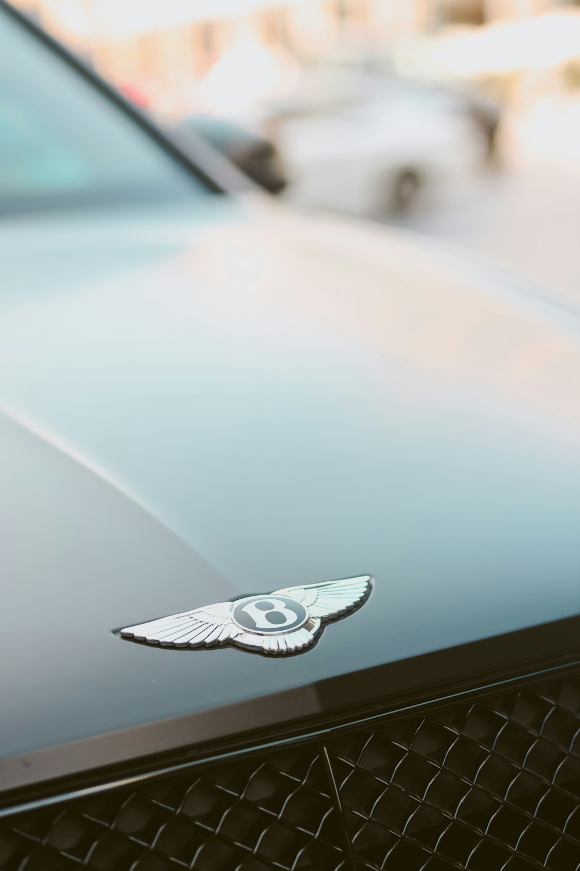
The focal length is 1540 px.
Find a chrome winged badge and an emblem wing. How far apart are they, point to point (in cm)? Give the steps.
Chrome winged badge: at (258, 618), depth ≈ 122.4 cm
Emblem wing: at (188, 628), depth ≈ 121.1 cm
Difference across the image ≈ 5.6 cm
Depth difference = 122.4 − 121.1 = 1.3 cm
Straight-line distance = √(difference across the image² + depth difference²) = √(5.6² + 1.3²) = 5.7 cm
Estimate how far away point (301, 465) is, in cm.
141.9
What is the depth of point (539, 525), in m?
1.378
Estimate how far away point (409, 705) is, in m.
1.251
